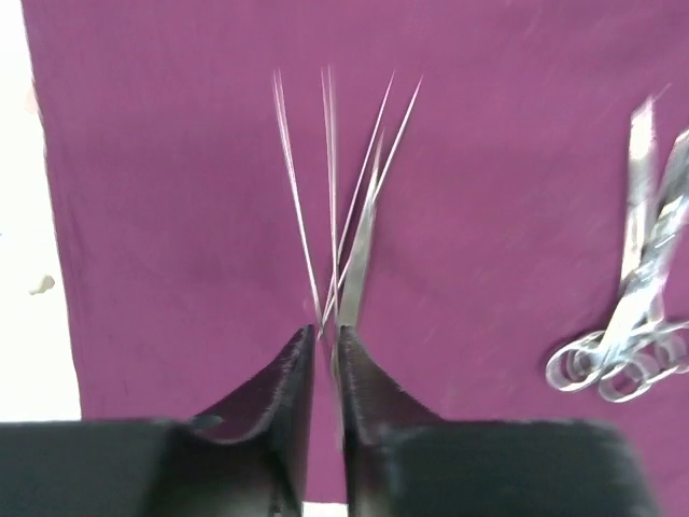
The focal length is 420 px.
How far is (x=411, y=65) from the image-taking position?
18.8 cm

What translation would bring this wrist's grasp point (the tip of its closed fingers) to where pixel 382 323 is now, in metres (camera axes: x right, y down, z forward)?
(0.025, 0.009, 0.077)

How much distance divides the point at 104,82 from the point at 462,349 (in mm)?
222

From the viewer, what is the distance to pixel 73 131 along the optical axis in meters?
0.20

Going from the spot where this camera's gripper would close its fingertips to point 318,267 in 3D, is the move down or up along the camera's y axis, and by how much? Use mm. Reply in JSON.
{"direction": "up", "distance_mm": 22}

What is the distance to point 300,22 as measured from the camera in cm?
18.4

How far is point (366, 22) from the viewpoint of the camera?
0.601 feet

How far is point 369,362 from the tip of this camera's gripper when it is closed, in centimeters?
4.2

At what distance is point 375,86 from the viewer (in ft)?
0.63

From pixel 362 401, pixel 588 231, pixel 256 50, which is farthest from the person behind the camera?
pixel 588 231

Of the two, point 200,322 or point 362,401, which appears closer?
point 362,401

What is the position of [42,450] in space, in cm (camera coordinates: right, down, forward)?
(-2.4, 1.4, 3.2)

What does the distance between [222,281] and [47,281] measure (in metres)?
0.10

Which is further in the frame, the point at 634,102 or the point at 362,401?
the point at 634,102

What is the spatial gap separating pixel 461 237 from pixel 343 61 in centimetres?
10.0

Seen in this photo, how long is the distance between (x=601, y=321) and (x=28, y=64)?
31.1 centimetres

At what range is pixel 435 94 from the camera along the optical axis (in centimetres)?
19.1

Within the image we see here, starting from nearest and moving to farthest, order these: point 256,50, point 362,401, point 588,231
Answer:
point 362,401, point 256,50, point 588,231

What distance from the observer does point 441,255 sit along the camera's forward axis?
214 millimetres

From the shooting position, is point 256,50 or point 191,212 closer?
point 256,50

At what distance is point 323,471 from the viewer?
256 millimetres

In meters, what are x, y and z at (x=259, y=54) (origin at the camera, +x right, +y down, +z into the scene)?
(-0.041, -0.094, 0.188)

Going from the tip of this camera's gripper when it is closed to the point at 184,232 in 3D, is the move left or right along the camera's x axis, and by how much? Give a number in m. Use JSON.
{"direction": "left", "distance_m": 0.077}

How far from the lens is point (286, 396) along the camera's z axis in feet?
0.28

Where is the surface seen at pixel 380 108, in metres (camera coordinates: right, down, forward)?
(0.013, -0.071, 0.193)

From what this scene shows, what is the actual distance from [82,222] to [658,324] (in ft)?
1.00
